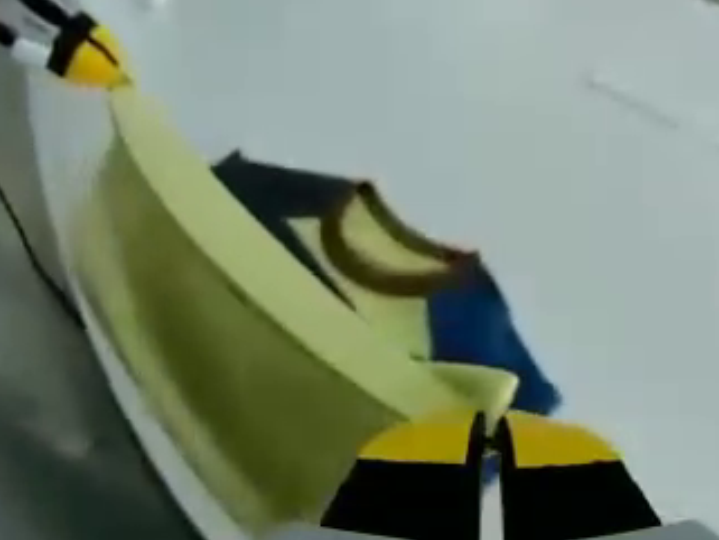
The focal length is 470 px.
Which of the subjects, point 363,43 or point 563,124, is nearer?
point 563,124

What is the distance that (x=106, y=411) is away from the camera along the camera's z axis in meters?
0.298

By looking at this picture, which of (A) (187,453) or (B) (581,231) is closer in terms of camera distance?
(A) (187,453)

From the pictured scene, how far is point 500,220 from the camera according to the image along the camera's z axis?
0.359 metres

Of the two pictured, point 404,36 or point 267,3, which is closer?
point 404,36

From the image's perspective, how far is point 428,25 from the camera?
615 millimetres

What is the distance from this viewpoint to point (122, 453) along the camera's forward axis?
0.912ft

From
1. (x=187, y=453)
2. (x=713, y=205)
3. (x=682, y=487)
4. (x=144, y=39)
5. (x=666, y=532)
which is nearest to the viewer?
(x=666, y=532)

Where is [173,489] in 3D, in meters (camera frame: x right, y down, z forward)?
(-0.121, 0.133, 0.254)

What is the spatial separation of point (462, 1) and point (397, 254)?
55.4 centimetres

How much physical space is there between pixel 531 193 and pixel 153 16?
83.0 cm

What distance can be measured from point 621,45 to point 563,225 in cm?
40.3

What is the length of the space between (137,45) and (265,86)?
35.8 centimetres

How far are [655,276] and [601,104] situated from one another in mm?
250

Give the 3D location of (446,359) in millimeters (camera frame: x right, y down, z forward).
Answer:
(52, 56, 289)

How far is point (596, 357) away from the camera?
0.894 ft

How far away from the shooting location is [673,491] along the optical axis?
0.207 meters

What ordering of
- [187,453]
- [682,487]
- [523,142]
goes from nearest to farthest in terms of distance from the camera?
[682,487] < [187,453] < [523,142]

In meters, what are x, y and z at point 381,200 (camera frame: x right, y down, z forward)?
(0.018, -0.056, 0.386)

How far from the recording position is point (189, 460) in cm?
26.4

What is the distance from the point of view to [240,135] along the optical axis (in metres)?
0.475

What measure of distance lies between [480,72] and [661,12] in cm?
48.0

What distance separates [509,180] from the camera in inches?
15.28
